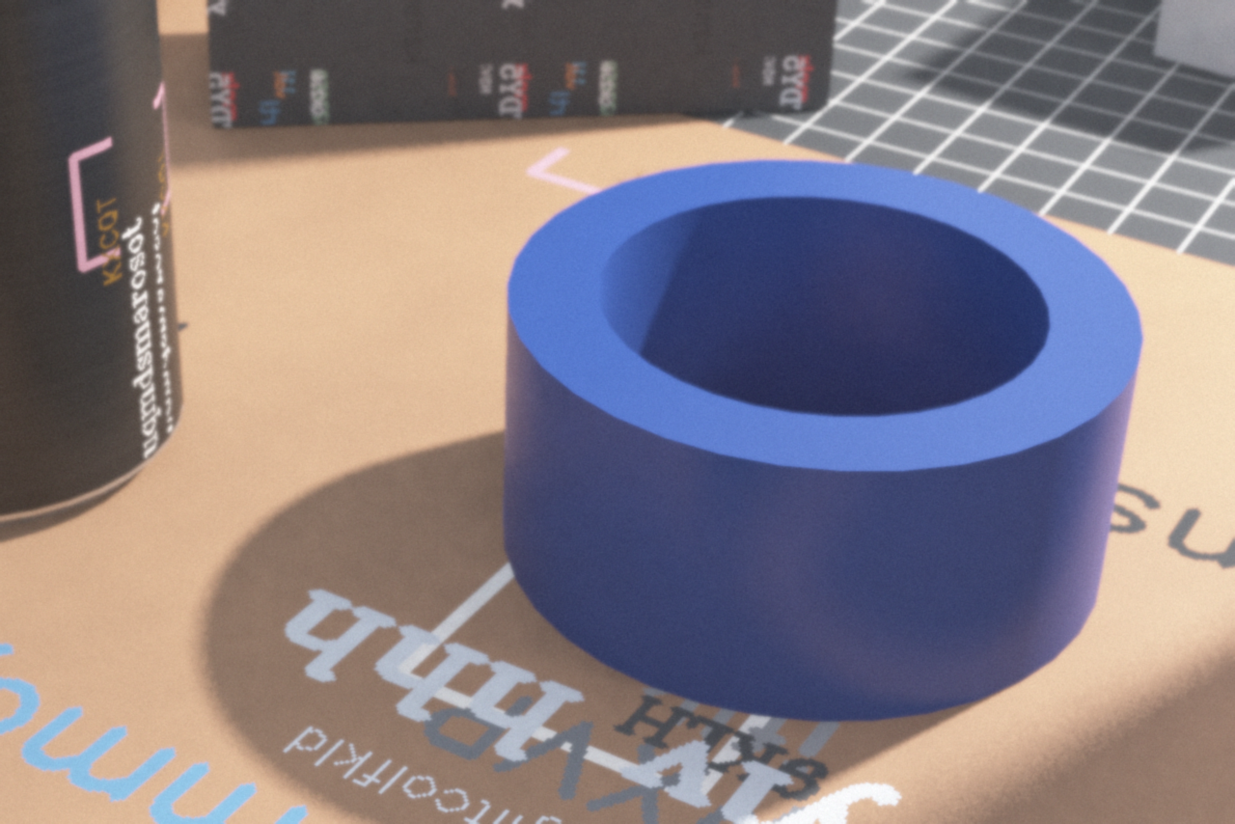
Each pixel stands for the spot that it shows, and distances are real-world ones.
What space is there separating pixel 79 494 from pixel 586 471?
0.324ft

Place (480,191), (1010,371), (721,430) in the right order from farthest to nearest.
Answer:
1. (480,191)
2. (1010,371)
3. (721,430)

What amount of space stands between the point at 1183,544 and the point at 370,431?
151mm

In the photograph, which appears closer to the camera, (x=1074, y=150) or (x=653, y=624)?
(x=653, y=624)

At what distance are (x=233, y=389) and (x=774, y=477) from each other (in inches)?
5.61

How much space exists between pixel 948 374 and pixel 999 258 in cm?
2.9

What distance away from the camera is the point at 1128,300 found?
0.409m

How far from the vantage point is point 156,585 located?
0.409 meters

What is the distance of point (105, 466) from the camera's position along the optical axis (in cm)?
42.4

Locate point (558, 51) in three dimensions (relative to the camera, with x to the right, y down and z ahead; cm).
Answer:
(-1.4, -8.5, 56.5)

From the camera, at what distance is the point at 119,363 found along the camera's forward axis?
1.368 ft

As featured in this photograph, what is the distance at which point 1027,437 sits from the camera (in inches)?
14.56

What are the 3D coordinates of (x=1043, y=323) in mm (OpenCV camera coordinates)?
(72, -15, 409)

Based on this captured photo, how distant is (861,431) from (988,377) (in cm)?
7.2

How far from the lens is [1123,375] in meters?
0.387

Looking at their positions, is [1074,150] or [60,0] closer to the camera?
[60,0]

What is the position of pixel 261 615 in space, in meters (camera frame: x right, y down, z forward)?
(-0.060, 0.034, 0.403)

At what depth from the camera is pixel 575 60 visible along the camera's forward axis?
567 mm

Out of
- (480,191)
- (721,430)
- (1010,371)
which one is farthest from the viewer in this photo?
(480,191)

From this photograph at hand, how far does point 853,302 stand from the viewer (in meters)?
0.447

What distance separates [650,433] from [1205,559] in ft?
0.391

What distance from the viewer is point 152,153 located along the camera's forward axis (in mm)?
411

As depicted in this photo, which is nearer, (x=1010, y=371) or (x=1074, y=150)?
(x=1010, y=371)
